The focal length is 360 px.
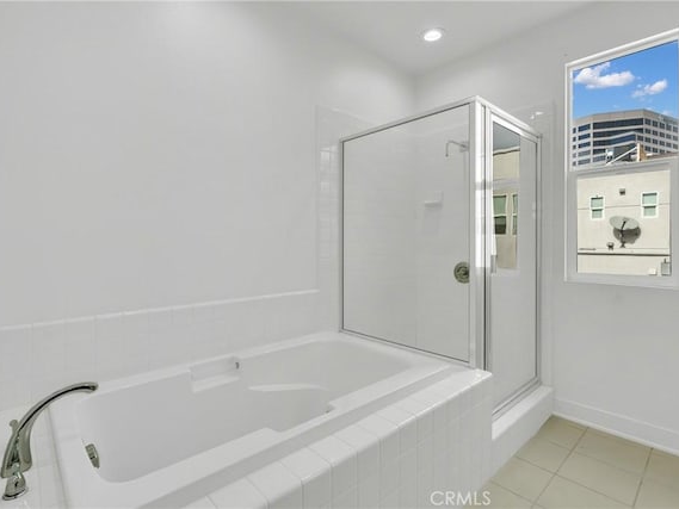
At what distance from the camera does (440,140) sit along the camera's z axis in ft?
7.49

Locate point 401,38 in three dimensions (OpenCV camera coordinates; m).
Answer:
(0.44, -1.55, 2.61)

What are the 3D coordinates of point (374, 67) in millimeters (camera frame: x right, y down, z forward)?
(264, -1446, 2803)

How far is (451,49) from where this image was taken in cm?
275

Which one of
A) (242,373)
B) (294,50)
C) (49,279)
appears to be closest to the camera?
(49,279)

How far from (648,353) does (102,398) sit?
110 inches

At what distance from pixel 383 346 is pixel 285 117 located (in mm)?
1518

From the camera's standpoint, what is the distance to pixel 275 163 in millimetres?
2150

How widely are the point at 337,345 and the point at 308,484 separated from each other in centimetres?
128

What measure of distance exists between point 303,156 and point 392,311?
123cm

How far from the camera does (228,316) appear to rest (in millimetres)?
1938

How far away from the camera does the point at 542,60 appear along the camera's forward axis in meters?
2.48

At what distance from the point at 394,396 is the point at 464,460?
0.44 meters

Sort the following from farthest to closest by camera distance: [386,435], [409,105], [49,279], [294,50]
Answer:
[409,105]
[294,50]
[49,279]
[386,435]

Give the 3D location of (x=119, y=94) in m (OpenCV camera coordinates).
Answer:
(-0.98, -0.72, 1.59)

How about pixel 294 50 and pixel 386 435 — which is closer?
pixel 386 435

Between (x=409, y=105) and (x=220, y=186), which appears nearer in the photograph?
(x=220, y=186)

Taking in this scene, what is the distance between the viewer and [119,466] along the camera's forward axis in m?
1.36

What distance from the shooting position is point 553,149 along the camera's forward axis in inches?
95.3

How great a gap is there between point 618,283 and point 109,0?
302 cm

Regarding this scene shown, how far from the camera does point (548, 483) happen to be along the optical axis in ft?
5.70

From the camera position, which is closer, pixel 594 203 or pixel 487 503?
pixel 487 503

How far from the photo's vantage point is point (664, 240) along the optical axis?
2073 mm
